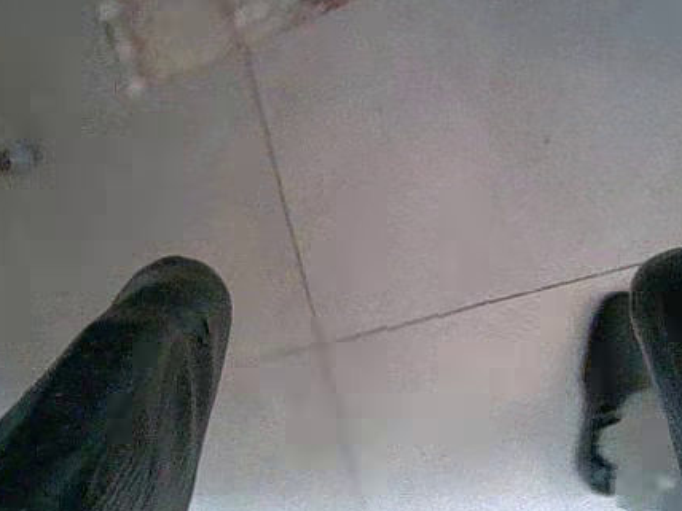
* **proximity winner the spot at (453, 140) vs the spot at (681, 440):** The spot at (681, 440)
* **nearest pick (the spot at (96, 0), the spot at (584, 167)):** The spot at (584, 167)
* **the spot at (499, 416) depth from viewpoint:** 64.4cm
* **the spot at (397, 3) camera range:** 68.7cm
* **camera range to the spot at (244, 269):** 73.6cm
